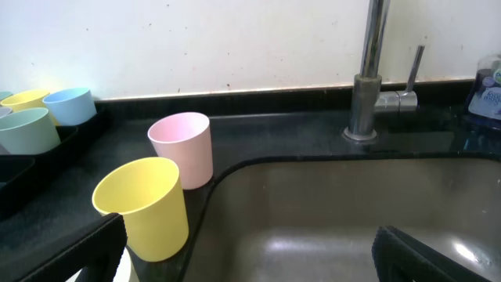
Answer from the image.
From the camera's view, to catch the faucet before it topples sideways into the pink cup, put the support on its right or left side?
=> left
For a person facing the camera, which one is on their right, the pink cup or the soap bottle at 484,89?
=> the pink cup
As a shutter curtain closes across the frame starting from the right, which is hidden last, the faucet or the soap bottle at 484,89?
=> the faucet
